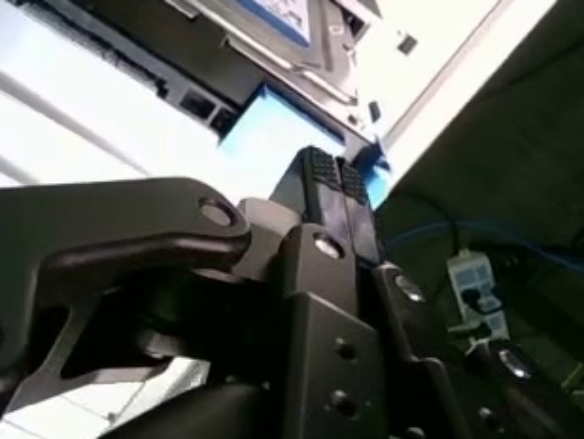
The camera is separated from the surface at (515, 116) by 1.24 m.
The camera sees the surface at (142, 254) at a depth of 0.10 m.
The surface at (87, 148) lies at a distance from the surface at (378, 351) of about 0.29 m.
From the viewpoint of this photo, the surface at (208, 14) is 0.18 m away.
From where the picture was taken, the surface at (378, 351) is about 0.10 m away.
From the viewpoint of this photo, the surface at (87, 148) is 0.36 m away.
Between the surface at (346, 424) and the surface at (38, 430), the object deeper in the scene is the surface at (38, 430).
As the crow flies, the surface at (208, 14) to the surface at (346, 424) is 0.12 m.
